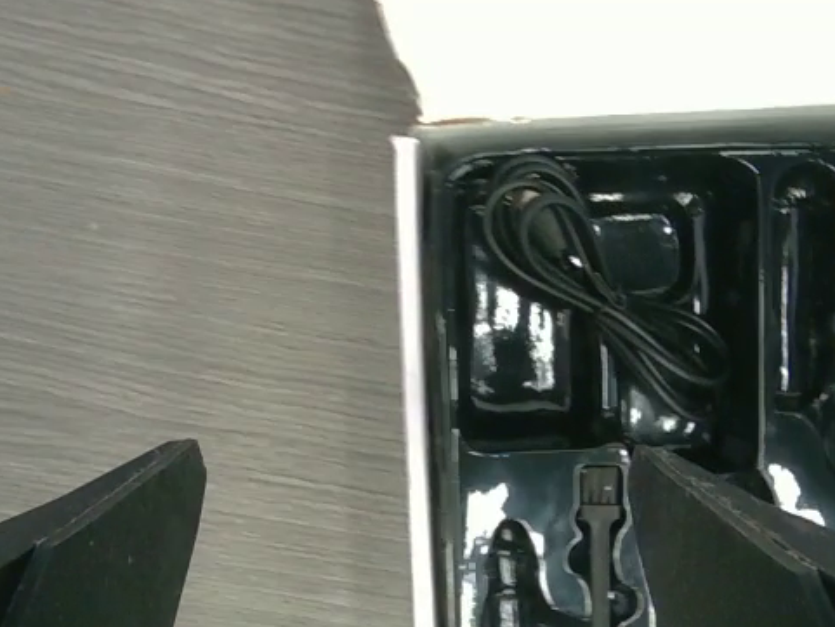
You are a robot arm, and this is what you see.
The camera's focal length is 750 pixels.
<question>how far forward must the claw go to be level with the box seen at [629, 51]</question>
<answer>About 140 millimetres</answer>
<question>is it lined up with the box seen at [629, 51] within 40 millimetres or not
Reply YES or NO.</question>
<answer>NO</answer>
